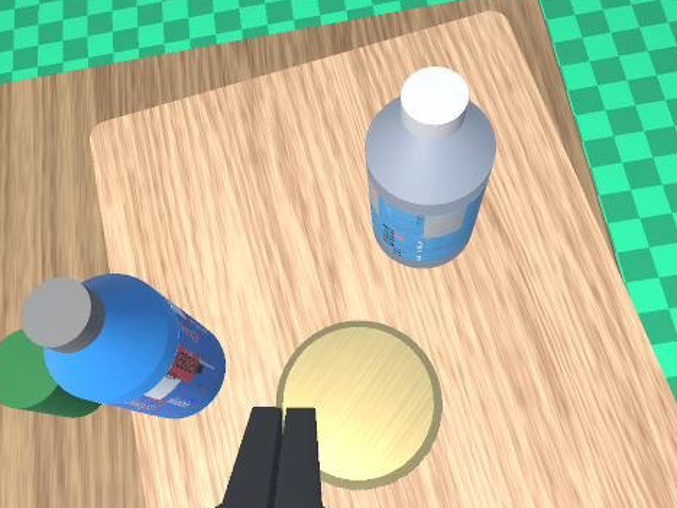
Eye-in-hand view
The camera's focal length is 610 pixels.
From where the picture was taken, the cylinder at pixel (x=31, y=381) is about 33.2 cm away.
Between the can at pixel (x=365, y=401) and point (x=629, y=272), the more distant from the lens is point (x=629, y=272).
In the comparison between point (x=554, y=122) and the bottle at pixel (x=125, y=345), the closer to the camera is the bottle at pixel (x=125, y=345).
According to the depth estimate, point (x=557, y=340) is 37.2 cm from the camera.
